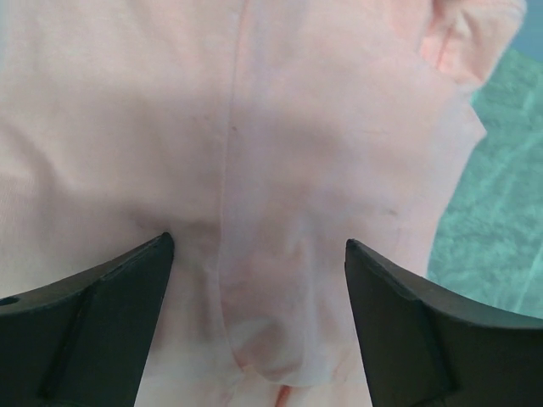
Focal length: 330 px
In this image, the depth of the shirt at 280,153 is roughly 0.16m.
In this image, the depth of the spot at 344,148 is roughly 0.18m.
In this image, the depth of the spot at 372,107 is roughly 0.18m.
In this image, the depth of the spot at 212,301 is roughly 0.16m.
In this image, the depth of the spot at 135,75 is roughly 0.14m.
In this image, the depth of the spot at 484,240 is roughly 0.25m.
